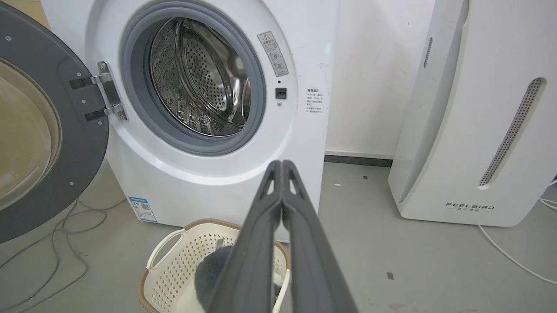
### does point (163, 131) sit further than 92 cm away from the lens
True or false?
False.

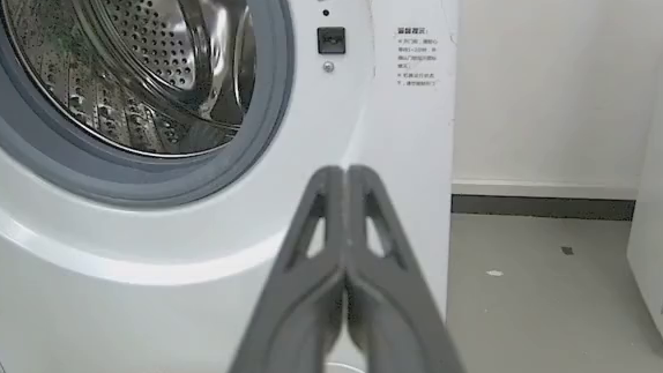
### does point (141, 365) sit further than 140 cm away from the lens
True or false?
False.

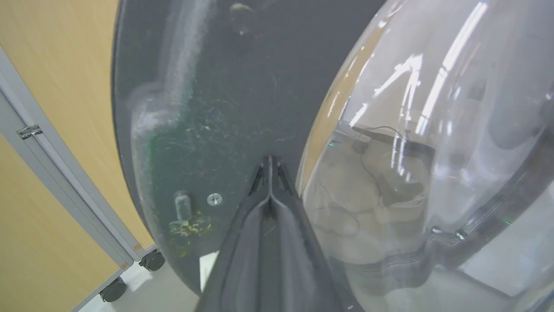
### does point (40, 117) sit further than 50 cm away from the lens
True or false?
False.

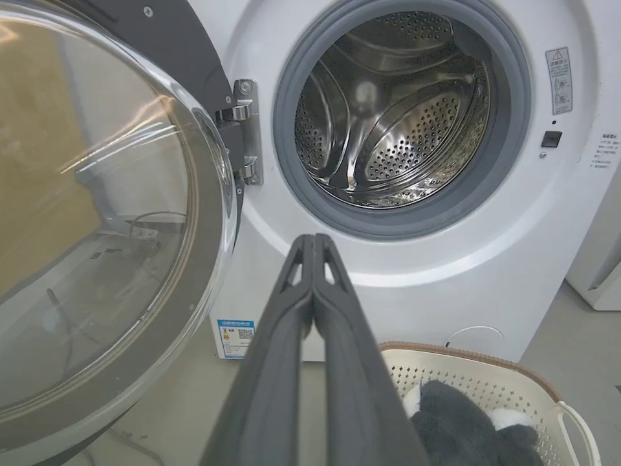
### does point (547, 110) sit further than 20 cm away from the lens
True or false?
True.

